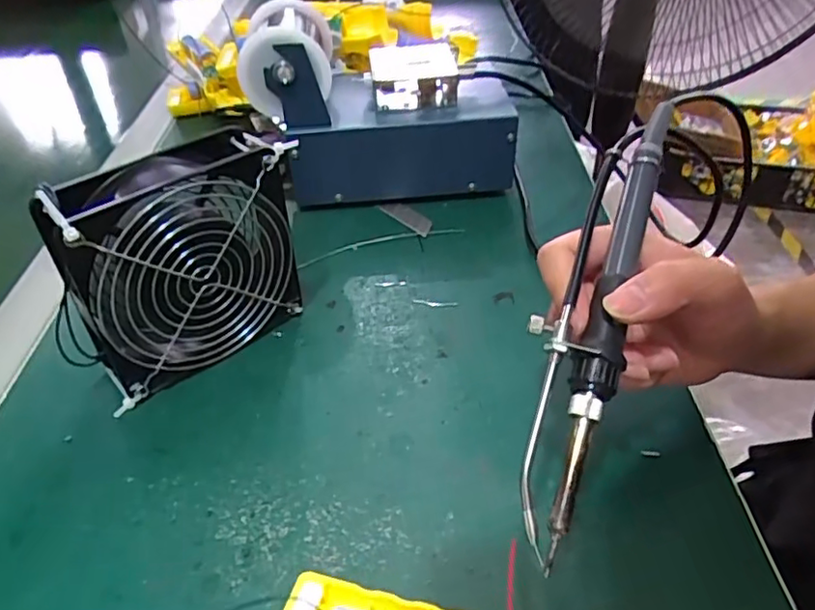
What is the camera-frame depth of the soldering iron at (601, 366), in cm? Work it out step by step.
Edges: (634, 132), (544, 573)
Real size across the line of sight ≈ 18.8 cm
Size in the image = √((634 − 544)² + (573 − 132)²) = 450 px
Focal length ≈ 620 px
Distance from the camera = focal length × real size / size in the image = 620 × 18.8 / 450 = 25.9 cm
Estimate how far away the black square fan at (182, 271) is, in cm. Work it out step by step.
Edges: (35, 226), (298, 143)
Real size across the line of sight ≈ 15.8 cm
Size in the image = √((298 − 35)² + (226 − 143)²) = 276 px
Distance from the camera = focal length × real size / size in the image = 620 × 15.8 / 276 = 35.5 cm
